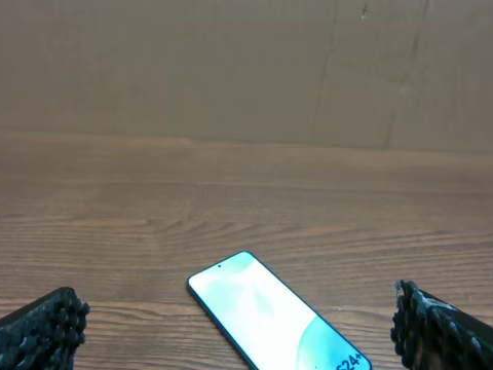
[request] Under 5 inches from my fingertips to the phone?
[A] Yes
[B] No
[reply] B
